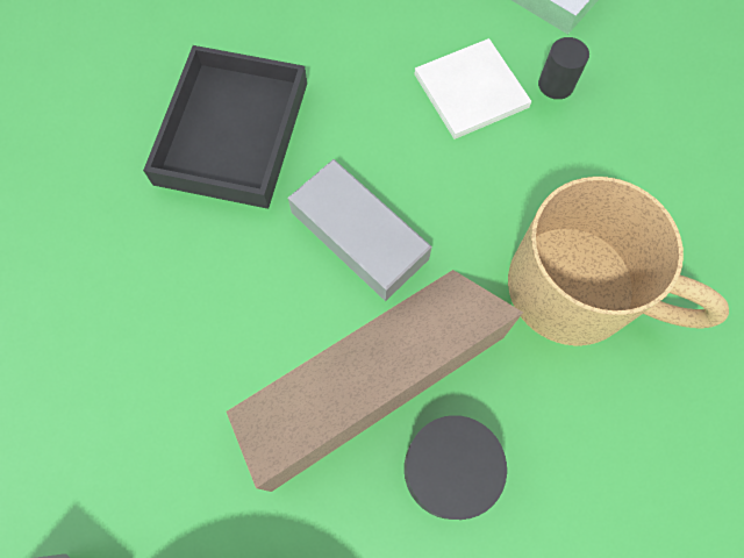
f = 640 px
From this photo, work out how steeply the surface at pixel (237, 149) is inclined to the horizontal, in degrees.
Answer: 0
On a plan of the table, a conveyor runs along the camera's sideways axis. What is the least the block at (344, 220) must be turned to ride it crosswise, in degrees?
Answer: 46
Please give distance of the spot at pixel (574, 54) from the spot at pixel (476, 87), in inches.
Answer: 2.4
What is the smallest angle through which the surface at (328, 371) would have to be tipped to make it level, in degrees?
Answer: 44
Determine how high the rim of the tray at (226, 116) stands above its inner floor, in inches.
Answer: 0.6
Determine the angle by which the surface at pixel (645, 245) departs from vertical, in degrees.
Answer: 0
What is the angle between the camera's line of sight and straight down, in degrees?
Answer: 20
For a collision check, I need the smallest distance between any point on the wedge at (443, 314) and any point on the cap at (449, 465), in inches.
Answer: 0.7
